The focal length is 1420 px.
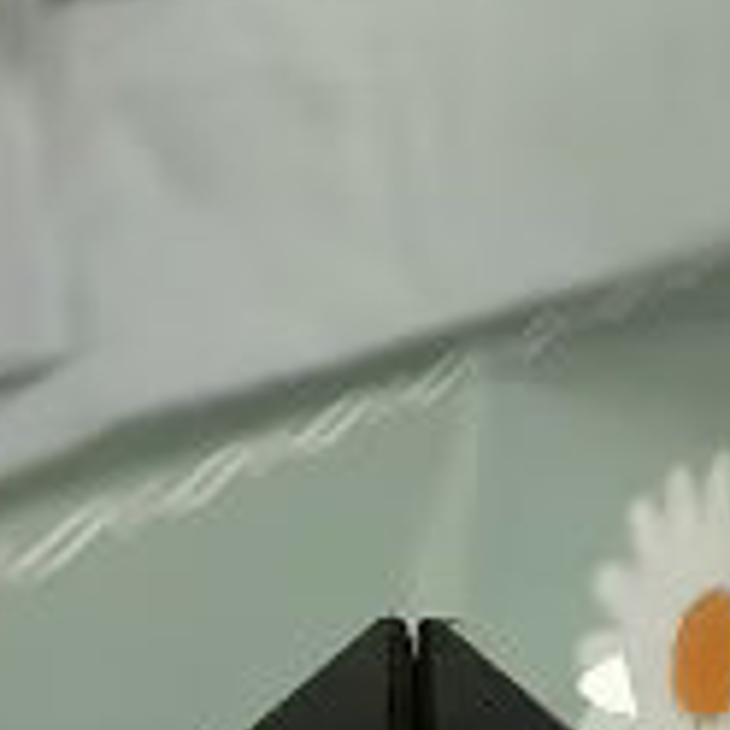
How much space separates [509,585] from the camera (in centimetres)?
36.8

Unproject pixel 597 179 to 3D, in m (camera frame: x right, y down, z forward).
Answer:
(0.064, -0.051, 0.391)

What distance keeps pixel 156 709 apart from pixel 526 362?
0.444 ft

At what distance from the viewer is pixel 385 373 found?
1.124ft

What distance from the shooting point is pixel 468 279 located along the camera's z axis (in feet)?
1.181

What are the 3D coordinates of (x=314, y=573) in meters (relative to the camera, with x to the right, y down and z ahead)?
(-0.012, 0.049, 0.329)

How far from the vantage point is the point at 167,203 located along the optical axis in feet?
1.000

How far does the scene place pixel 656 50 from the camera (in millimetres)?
405

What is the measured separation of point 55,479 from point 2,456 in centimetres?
1.2

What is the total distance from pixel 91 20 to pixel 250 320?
71 millimetres

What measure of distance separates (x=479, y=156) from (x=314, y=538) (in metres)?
0.107

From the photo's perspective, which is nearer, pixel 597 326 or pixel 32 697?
pixel 32 697

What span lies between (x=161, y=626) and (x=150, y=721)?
2.0 centimetres

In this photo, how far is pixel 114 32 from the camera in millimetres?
297

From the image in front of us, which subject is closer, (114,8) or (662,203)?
(114,8)

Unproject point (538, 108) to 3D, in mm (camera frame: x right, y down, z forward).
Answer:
(46, -67, 375)

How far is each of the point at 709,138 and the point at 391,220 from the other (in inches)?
5.02

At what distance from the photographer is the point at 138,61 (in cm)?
30.0

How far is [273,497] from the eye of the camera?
321 millimetres

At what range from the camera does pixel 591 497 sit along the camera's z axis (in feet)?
1.274
